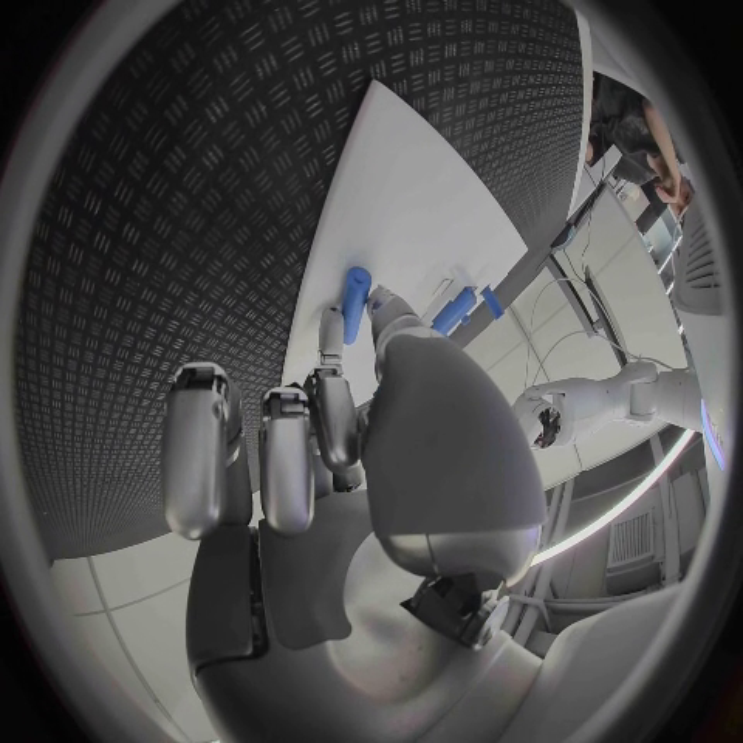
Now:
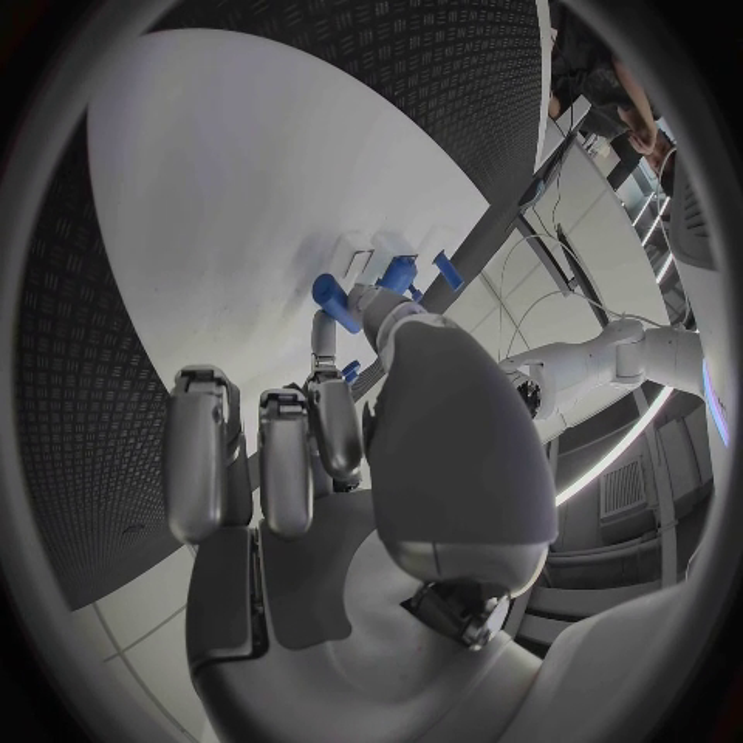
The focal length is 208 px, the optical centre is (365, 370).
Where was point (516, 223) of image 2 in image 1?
[546, 263]
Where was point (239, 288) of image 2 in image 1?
[374, 287]
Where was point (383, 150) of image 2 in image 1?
[473, 214]
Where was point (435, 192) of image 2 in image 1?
[494, 241]
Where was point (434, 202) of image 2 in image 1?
[491, 248]
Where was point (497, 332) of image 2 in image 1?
[522, 366]
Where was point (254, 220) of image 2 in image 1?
[402, 245]
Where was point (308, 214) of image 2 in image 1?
[426, 249]
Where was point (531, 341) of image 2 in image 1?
[553, 375]
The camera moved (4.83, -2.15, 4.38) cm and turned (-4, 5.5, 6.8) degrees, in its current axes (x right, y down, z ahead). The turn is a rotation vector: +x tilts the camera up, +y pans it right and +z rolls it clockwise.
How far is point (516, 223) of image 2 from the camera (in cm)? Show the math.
Match in image 1: (546, 263)
Lens distortion: too large to triangulate
Depth by eye ≈ 65.2 cm
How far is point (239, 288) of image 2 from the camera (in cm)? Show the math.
Match in image 1: (374, 287)
Lens distortion: too large to triangulate
Depth by eye ≈ 8.6 cm
